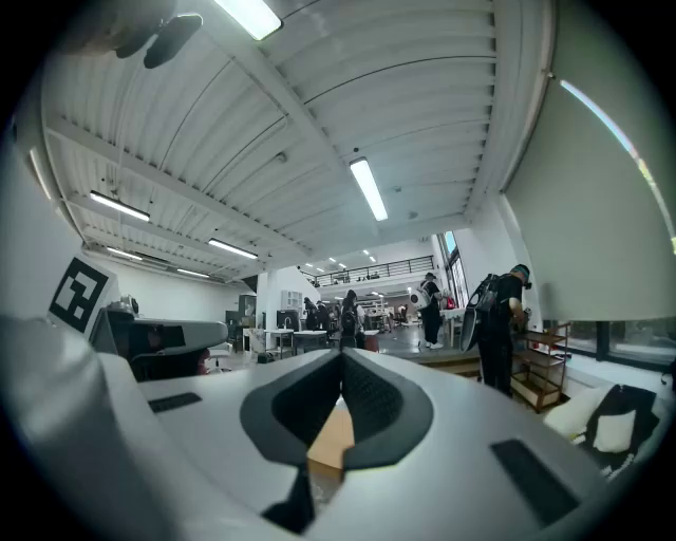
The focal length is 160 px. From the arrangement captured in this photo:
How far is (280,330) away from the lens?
12.688 ft

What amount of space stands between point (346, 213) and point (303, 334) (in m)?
2.750

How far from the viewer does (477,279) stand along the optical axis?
279.4cm

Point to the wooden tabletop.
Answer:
(329, 445)

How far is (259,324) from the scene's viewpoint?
15.041ft

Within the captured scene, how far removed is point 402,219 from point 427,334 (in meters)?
2.416

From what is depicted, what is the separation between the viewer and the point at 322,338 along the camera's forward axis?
3555 millimetres

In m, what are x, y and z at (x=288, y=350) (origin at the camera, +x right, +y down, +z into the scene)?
(-1.450, 2.202, 4.031)

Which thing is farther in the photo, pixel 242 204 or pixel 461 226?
pixel 461 226

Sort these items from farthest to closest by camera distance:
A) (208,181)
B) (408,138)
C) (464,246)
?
(464,246)
(208,181)
(408,138)

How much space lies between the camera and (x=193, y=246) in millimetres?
2979

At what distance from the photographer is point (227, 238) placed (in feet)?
10.218

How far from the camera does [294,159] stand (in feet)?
5.216

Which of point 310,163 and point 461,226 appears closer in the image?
point 310,163

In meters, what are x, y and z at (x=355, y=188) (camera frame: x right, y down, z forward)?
(0.204, -1.186, 2.142)

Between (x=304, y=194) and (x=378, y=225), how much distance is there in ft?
5.429

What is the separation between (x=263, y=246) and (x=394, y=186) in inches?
125.94

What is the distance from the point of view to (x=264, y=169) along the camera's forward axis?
166.9 cm
